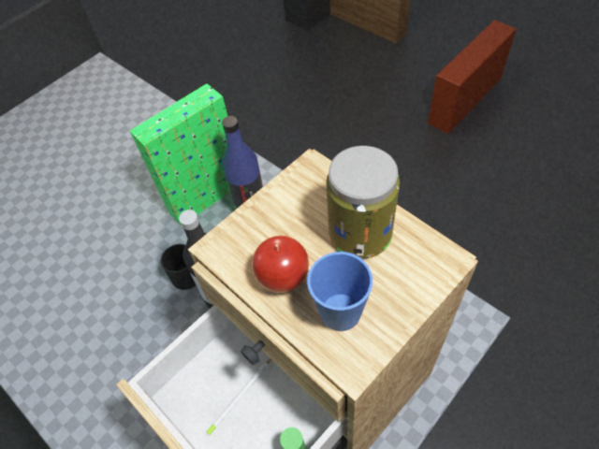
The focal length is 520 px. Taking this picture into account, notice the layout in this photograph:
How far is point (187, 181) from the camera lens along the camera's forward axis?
1.163m

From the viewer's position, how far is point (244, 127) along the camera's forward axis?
2.370 meters

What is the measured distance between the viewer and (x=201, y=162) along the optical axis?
1.157m

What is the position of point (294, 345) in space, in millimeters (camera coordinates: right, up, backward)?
(-6, -141, -610)

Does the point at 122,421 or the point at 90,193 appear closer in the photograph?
the point at 122,421

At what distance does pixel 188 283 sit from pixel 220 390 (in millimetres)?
380

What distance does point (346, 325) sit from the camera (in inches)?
23.32

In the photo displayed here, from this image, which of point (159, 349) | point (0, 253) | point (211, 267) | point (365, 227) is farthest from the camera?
point (0, 253)

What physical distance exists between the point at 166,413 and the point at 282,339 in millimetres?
276

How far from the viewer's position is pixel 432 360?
0.904m

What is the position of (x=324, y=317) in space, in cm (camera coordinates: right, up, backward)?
(2.8, -10.4, -58.8)

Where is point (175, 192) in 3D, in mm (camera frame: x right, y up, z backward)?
(-274, 71, -1158)

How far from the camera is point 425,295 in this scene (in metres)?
0.632

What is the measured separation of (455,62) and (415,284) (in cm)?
170.9

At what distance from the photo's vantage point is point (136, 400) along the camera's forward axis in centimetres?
70.4

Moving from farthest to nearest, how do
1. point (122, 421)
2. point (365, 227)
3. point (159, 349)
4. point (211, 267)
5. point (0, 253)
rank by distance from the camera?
point (0, 253) > point (159, 349) > point (122, 421) > point (211, 267) > point (365, 227)

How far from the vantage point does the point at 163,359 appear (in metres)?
0.757

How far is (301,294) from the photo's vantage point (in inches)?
25.40

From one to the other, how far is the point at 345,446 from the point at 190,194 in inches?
25.30

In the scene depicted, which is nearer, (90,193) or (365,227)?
(365,227)

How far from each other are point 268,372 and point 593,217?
5.454ft

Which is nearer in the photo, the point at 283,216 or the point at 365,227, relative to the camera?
the point at 365,227

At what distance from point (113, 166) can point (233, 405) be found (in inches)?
32.58
